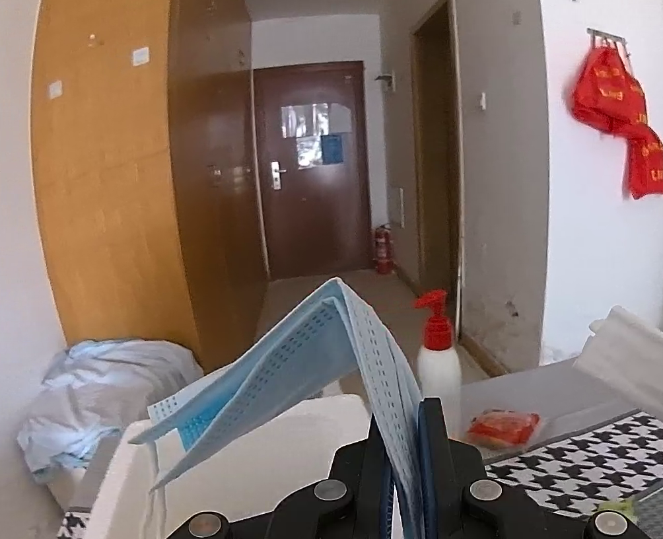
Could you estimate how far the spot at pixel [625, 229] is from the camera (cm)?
Its depth is about 127.8 cm.

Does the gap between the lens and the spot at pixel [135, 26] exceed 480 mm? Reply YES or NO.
YES

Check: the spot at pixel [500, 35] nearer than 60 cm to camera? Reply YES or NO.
NO

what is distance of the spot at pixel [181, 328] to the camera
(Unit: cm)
It's 135.5 cm away.

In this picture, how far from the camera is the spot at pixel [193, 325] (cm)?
It's 135.7 cm away.

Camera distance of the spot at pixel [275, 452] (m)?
Its depth is about 0.264 m.

